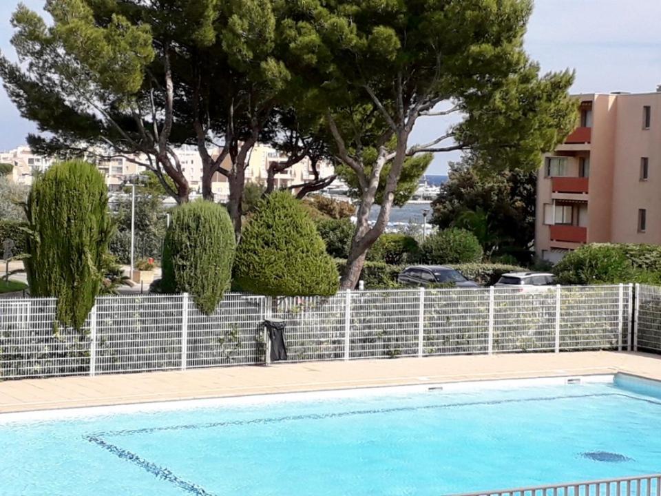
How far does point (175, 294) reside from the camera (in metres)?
18.9

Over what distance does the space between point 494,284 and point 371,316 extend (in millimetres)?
18512

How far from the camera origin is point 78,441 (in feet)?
46.0

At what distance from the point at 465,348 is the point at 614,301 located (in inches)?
163

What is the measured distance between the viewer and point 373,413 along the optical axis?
1666cm

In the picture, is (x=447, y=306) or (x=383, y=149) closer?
(x=447, y=306)

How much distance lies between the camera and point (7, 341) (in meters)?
16.8

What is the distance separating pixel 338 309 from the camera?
20.3 metres

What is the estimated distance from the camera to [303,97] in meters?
28.2

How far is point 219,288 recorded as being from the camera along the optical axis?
61.9 feet

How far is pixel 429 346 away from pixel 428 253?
74.7 ft

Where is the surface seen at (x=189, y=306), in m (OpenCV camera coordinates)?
(-2.64, 1.09, 18.59)

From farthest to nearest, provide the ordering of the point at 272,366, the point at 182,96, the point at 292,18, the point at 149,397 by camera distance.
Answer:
1. the point at 182,96
2. the point at 292,18
3. the point at 272,366
4. the point at 149,397

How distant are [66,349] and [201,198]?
13.3ft

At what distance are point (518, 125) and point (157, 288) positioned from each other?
1197 centimetres

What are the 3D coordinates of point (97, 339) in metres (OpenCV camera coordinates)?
(-4.16, 1.63, 17.69)

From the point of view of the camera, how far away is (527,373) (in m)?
19.8

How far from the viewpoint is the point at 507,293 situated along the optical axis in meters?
22.0

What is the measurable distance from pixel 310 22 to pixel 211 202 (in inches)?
408

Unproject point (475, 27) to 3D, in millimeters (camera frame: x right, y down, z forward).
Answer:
(3912, -5938, 26734)

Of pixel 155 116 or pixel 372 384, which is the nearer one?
pixel 372 384

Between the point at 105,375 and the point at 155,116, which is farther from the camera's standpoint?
the point at 155,116

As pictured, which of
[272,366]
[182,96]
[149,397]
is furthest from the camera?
[182,96]
